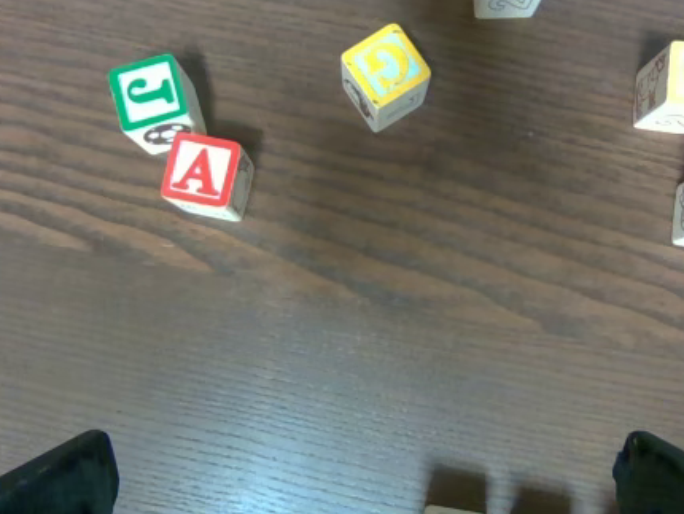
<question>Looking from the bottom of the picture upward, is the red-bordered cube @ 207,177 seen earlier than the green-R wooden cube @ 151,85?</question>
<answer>yes</answer>
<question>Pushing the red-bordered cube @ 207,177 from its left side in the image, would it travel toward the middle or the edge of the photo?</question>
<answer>the middle</answer>
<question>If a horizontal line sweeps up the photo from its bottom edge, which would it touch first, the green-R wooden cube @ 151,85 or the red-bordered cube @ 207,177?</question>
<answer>the red-bordered cube</answer>
